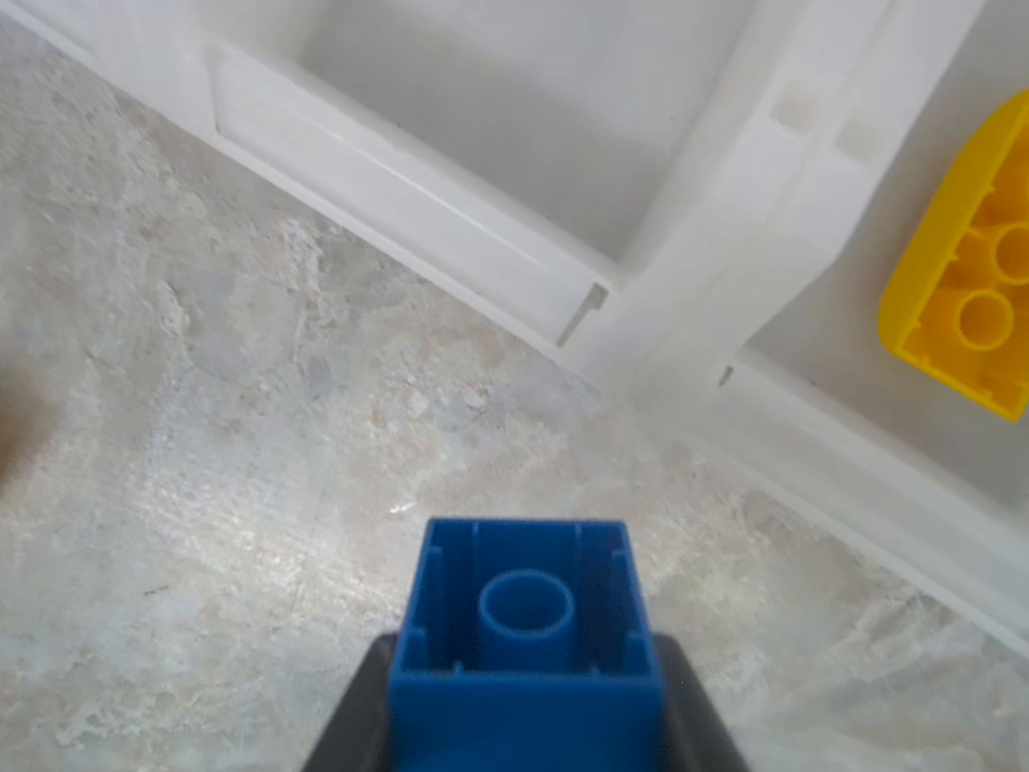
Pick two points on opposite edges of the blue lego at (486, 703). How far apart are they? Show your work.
True size ≈ 3.2 cm
Opposite edges: (388, 702), (663, 706)
Size in pixels = sqrt((663 - 388)^2 + (706 - 702)^2) = 275 px
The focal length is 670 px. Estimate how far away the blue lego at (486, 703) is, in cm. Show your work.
Depth = focal length * true size / size in pixels = 670 * 3.2 / 275 = 7.8 cm
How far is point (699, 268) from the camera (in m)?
0.112
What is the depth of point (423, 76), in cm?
17.9
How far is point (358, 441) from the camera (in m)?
0.189
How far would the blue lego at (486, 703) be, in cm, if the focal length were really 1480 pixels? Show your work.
Depth = focal length * true size / size in pixels = 1480 * 3.2 / 275 = 17.2 cm
